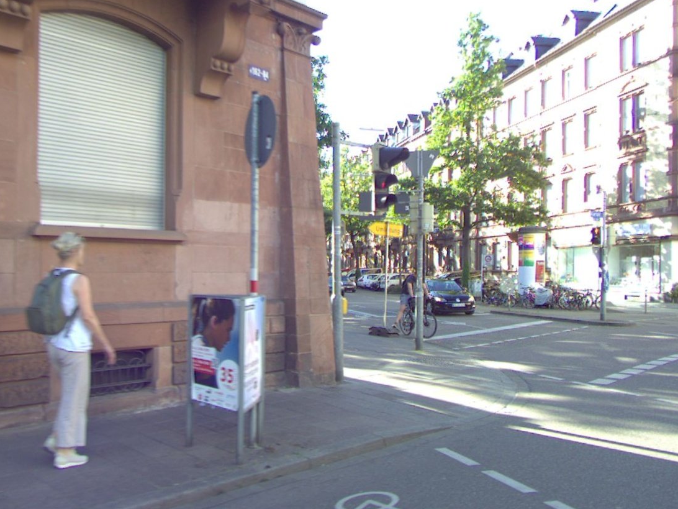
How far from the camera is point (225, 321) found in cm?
486

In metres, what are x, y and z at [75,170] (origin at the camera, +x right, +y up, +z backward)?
(-2.75, 0.85, -6.10)

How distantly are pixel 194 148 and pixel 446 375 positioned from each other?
498cm

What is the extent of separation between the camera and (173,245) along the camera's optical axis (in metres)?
6.77

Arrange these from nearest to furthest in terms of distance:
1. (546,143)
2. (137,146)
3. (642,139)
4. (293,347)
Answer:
(137,146)
(293,347)
(642,139)
(546,143)

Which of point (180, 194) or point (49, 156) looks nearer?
point (49, 156)

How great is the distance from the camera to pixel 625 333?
17.1 m

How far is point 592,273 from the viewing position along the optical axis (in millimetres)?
43039

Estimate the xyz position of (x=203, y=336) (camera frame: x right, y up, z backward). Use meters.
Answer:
(-1.14, -0.66, -5.04)

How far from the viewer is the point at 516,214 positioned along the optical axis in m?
40.6

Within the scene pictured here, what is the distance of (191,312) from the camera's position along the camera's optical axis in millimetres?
5078

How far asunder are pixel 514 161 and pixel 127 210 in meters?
35.9

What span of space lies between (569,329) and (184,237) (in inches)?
562

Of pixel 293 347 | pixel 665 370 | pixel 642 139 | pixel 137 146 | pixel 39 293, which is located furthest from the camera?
pixel 642 139

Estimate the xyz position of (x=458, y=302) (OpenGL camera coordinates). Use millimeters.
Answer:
(4477, -1793, -25043)

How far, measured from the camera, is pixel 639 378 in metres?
9.93

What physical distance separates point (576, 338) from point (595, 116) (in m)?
30.6

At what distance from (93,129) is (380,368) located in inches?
220

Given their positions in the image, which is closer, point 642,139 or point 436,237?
point 642,139

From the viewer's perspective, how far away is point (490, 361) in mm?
11554

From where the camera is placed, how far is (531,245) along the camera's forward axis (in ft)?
122

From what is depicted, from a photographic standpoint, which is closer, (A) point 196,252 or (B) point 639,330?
(A) point 196,252

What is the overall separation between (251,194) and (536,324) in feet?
46.0
